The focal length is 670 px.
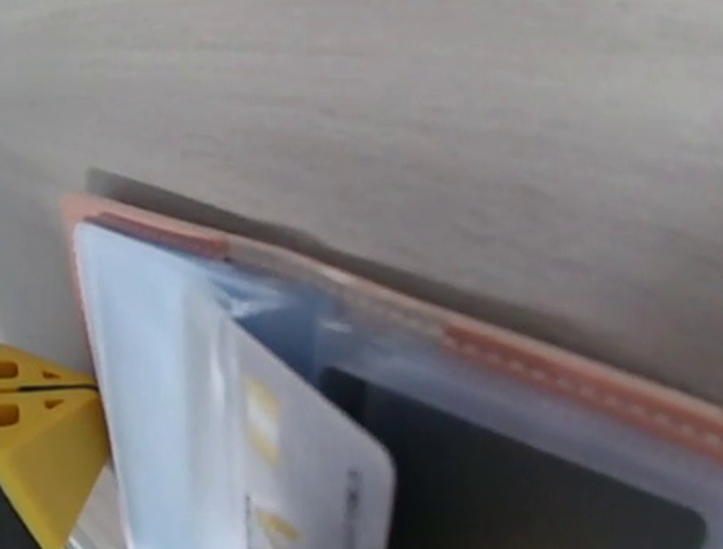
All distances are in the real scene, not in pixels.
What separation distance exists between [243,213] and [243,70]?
0.023 m

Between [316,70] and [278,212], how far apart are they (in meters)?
0.023

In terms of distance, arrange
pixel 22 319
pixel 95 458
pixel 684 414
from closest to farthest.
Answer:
pixel 684 414
pixel 95 458
pixel 22 319

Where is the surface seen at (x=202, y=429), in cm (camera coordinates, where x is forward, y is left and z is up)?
(10.8, 2.6, -2.6)

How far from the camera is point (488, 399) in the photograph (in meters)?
0.078

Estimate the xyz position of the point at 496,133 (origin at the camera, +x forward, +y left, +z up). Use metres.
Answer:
(0.072, -0.015, 0.016)

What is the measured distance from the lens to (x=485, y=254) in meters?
0.077

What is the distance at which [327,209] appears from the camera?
93mm

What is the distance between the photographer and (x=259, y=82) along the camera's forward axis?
0.097 meters

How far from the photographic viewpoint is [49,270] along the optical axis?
173 millimetres

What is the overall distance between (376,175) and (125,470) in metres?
0.095

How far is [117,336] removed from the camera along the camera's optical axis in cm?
12.4

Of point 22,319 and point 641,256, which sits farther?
point 22,319

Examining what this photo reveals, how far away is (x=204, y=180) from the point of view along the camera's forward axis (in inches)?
4.39

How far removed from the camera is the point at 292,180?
0.318 feet

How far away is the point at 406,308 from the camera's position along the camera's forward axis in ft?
0.287

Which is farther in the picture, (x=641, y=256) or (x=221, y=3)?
(x=221, y=3)

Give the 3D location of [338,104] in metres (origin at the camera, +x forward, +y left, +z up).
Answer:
(0.087, 0.003, 0.023)

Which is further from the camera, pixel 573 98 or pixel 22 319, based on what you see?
pixel 22 319

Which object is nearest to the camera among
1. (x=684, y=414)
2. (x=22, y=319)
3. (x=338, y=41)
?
(x=684, y=414)

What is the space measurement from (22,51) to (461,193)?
0.140 m

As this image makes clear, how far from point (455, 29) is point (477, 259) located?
0.027 metres
